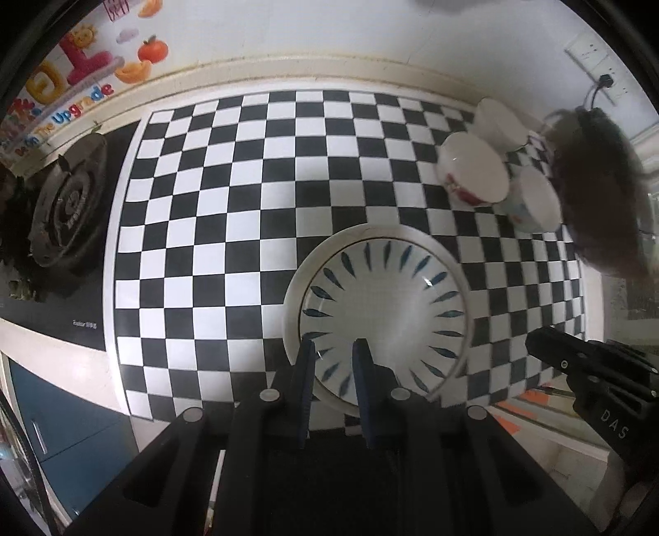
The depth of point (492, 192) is 26.3 centimeters.
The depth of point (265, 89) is 31.5 centimeters.
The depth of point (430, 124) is 33.3 centimeters.
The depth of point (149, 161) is 27.8 centimeters.
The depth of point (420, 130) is 32.8 centimeters.
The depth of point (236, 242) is 28.0 centimeters.
